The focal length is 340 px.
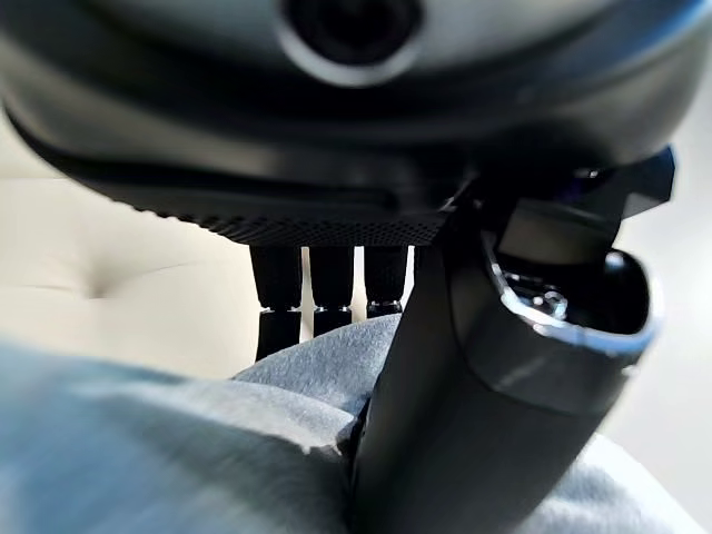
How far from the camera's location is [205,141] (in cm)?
5.6

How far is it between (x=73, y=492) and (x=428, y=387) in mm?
108

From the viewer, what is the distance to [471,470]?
0.230 ft

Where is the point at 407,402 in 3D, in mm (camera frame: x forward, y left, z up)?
(80, -8, -29)

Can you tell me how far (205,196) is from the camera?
0.07 metres

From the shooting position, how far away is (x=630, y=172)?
6.3 cm

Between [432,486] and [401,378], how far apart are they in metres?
0.02

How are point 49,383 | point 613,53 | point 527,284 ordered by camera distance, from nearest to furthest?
point 613,53 → point 527,284 → point 49,383

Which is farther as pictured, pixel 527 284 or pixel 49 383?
pixel 49 383

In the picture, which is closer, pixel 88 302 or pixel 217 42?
pixel 217 42

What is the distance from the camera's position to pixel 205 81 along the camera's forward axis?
47 millimetres

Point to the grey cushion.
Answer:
(145, 445)

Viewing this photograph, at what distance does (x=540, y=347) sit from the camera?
0.05 meters

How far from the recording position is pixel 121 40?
0.136ft

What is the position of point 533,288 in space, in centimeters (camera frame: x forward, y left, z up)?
(6.3, -3.0, -0.2)

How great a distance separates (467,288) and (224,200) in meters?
0.05

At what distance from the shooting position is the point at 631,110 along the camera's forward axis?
0.05 metres
